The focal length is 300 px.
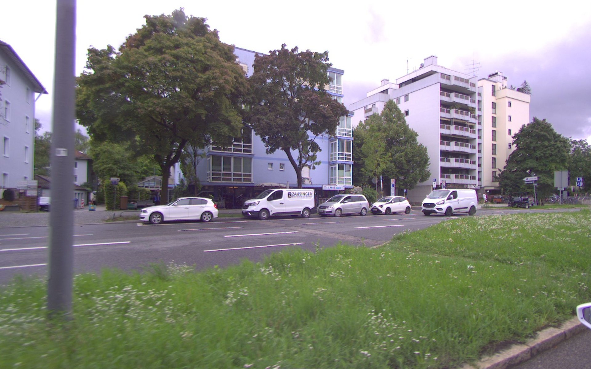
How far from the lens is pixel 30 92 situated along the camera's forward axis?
29989mm

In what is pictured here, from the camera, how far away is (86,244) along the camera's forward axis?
27.2 ft

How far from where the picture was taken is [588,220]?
11.6 m

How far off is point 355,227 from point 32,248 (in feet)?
35.1

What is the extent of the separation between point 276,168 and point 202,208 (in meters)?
16.4

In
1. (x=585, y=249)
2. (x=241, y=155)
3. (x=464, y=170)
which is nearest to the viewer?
(x=585, y=249)

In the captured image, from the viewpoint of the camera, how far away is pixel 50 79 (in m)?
2.50

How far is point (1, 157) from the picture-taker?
2338cm

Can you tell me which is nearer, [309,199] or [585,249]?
[585,249]

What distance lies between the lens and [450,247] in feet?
23.4

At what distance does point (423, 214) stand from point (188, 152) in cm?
1959

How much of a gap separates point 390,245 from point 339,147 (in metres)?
28.7

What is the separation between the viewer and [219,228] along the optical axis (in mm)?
12895

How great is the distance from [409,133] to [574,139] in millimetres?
41869

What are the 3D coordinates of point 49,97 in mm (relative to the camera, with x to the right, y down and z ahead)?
(-2065, -710, 2518)

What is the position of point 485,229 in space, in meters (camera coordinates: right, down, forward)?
(5.96, 1.30, 9.64)

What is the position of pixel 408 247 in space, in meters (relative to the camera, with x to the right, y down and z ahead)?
(2.71, 1.43, 7.44)

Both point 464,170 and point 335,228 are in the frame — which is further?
point 464,170

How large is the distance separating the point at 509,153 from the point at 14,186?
72848mm

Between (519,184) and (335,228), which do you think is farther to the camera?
(519,184)

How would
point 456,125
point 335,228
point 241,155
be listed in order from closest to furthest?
point 335,228 → point 241,155 → point 456,125

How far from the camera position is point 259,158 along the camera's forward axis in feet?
105

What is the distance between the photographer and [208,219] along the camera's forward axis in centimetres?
1755
